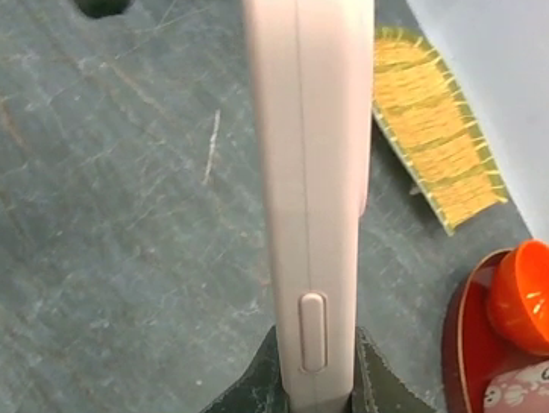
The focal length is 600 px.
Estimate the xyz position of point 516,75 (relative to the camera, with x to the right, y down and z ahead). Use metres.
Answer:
(0.287, -0.156, 0.691)

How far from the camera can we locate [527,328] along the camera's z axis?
0.490 meters

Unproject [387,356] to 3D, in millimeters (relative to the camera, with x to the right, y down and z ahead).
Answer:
(89, 117, 452)

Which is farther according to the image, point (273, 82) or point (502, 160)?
point (502, 160)

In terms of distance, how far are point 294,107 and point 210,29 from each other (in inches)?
17.88

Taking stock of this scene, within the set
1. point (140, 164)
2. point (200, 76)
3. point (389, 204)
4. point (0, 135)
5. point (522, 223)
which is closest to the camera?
point (0, 135)

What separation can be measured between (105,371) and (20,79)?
0.596ft

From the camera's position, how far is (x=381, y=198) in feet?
1.756

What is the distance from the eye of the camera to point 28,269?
12.83 inches

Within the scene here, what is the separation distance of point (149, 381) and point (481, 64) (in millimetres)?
570

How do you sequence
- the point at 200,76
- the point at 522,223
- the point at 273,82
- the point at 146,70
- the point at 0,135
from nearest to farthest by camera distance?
the point at 273,82
the point at 0,135
the point at 146,70
the point at 200,76
the point at 522,223

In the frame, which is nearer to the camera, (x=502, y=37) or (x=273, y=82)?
(x=273, y=82)

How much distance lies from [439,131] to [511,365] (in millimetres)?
250

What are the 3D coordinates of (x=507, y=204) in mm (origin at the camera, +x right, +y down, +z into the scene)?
(271, -3, 670)

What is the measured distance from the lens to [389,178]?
0.554 m

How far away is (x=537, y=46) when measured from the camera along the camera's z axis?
0.669 meters

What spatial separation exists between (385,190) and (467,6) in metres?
0.315

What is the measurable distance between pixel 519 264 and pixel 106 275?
383 millimetres

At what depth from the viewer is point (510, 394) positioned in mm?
462

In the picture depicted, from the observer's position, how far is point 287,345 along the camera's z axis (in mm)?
89

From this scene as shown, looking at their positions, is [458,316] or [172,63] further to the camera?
[458,316]

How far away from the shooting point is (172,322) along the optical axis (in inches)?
14.17

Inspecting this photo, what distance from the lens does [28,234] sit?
33.4 centimetres
